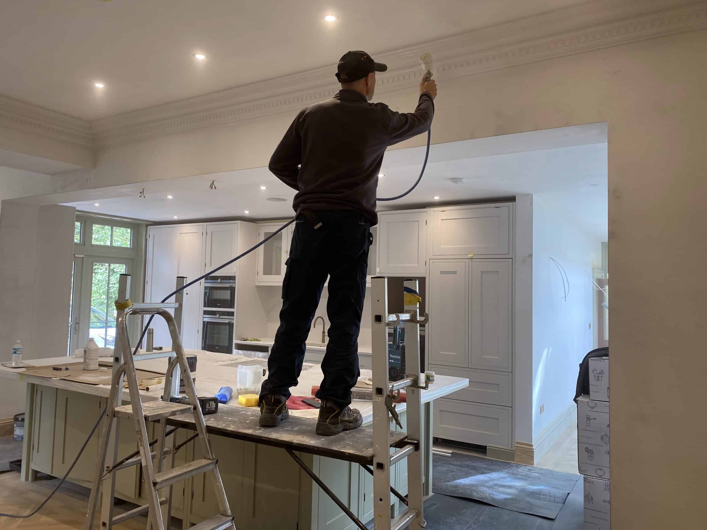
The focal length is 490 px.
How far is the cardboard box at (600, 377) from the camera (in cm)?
285.5
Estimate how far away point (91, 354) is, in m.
3.367
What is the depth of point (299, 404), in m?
2.371
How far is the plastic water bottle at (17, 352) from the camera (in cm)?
349.2
